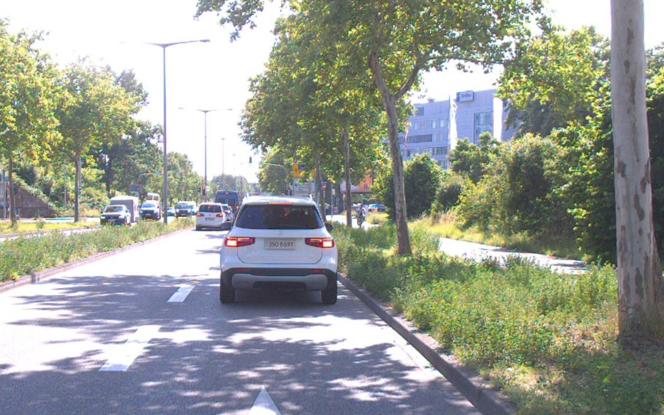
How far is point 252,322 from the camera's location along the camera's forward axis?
39.1ft

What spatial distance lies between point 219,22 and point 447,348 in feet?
55.8

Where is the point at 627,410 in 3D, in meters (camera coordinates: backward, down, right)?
(-5.51, 1.13, 1.72)

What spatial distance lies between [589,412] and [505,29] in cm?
1930

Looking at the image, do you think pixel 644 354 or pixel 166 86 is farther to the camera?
pixel 166 86

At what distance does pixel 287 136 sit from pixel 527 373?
2451 inches

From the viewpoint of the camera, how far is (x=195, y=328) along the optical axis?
11.4 m

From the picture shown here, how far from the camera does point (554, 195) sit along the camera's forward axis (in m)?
32.2

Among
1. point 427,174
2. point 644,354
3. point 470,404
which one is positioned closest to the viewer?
point 470,404

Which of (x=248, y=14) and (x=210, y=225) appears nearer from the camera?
(x=248, y=14)

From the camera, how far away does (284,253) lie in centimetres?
1354

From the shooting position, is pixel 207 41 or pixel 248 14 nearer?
pixel 248 14

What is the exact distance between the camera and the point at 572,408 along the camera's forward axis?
5939mm

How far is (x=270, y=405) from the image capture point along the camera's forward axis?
7.01 meters

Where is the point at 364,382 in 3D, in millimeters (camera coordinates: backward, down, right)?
(-8064, 1448, 284)

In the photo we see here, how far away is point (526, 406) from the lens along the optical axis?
6426 millimetres

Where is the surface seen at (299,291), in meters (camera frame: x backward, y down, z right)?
(-14.16, 1.23, -0.51)

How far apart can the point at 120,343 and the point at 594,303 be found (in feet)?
18.9

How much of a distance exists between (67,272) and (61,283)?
254cm

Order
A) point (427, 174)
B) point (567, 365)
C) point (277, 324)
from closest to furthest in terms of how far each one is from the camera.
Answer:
1. point (567, 365)
2. point (277, 324)
3. point (427, 174)

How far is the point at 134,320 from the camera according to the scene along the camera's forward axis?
12.1 meters

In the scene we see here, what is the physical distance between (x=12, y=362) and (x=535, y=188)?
94.1 feet

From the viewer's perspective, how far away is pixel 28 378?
7926 mm
